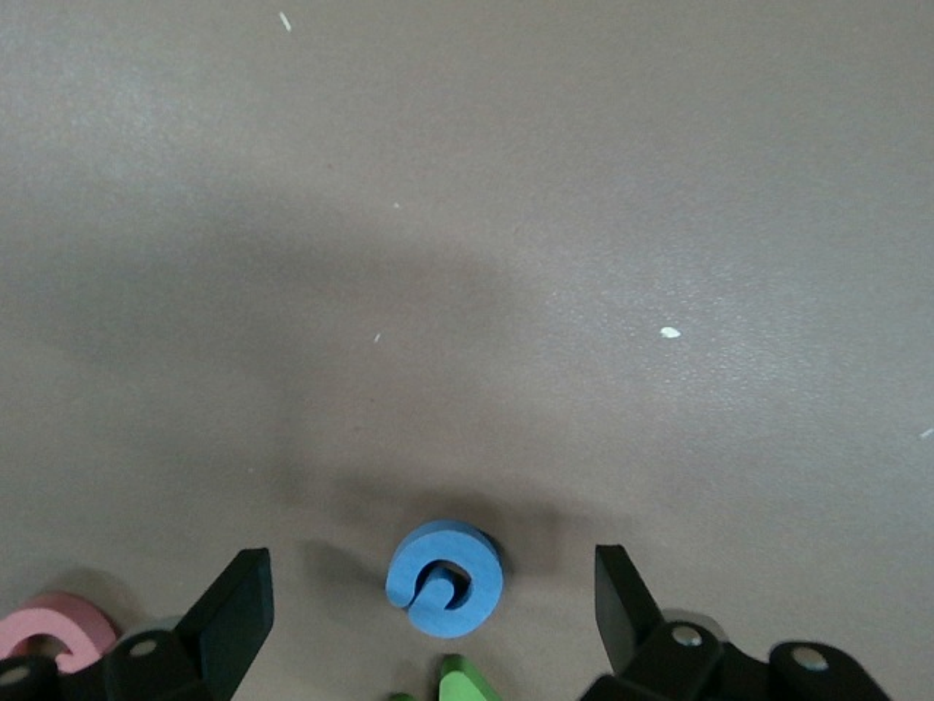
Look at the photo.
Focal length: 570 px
- Euclidean distance to the pink letter at x=63, y=627 from fingertips: 10.3 cm
- the blue round letter at x=444, y=580 alignment move from the tool axis: right 0.3 cm and down 0.2 cm
